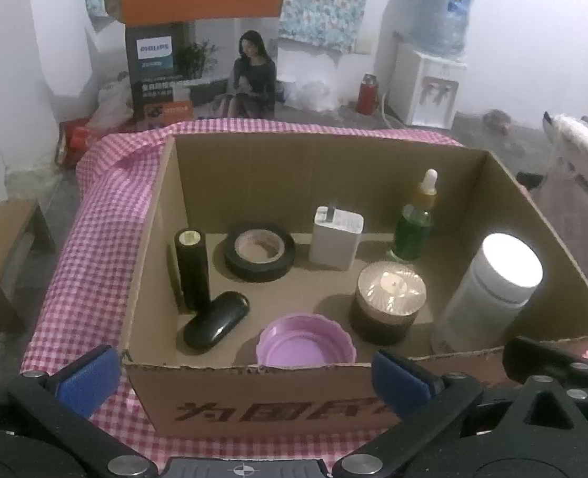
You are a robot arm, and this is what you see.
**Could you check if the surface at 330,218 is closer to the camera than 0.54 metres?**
Yes

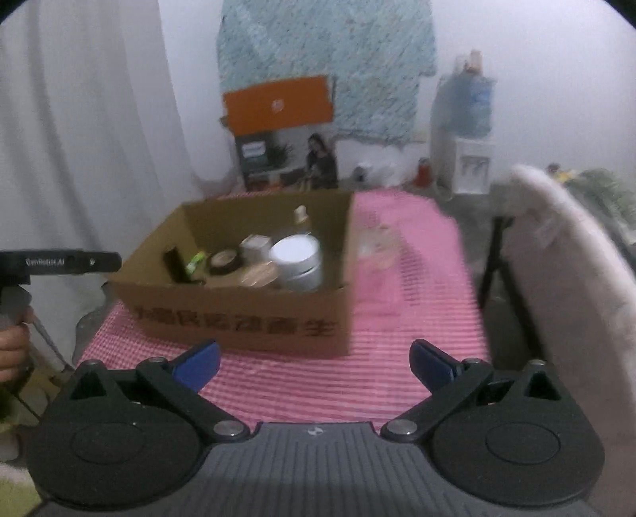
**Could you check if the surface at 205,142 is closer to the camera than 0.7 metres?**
No

